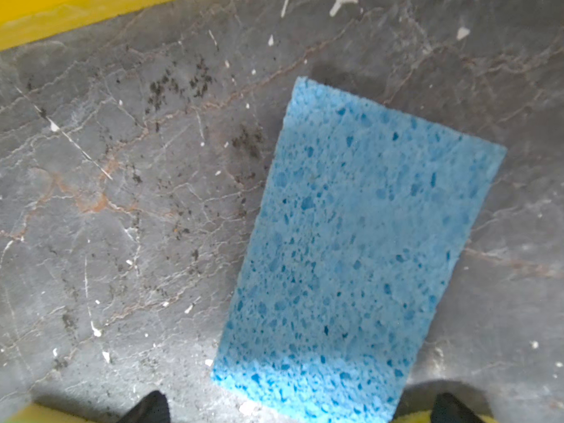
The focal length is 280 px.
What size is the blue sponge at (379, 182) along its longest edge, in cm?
11.9 centimeters
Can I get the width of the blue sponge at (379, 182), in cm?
7.4 centimeters
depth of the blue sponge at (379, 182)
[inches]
4.0 inches
